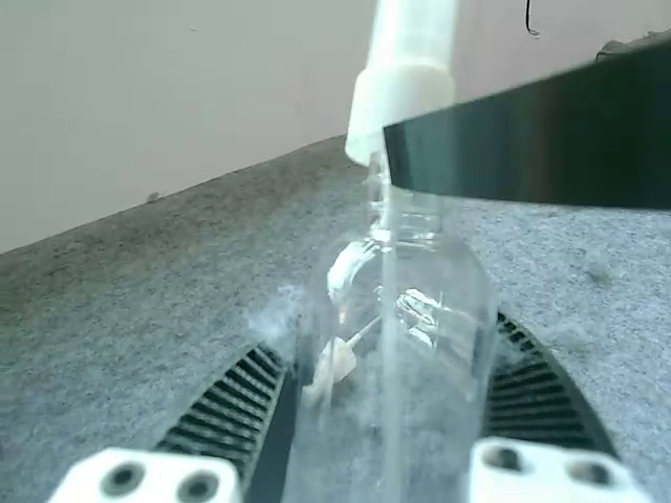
[request] Can you tell if the surface at (29, 319) is more than 10 cm away from the camera? (yes/no)
[reply] yes
[request] Which is nearer in depth, the surface at (578, 421) or the surface at (337, 144)?
[reply] the surface at (578, 421)
[request] The surface at (116, 332) further away than the surface at (652, 415)? (yes/no)
[reply] yes
[request] Please give distance of the surface at (29, 319) from the surface at (67, 195).
[reply] about 14.2 cm
[request] Please compare the surface at (67, 195) and the surface at (565, 340) and say which is nearer to the camera.
[reply] the surface at (565, 340)
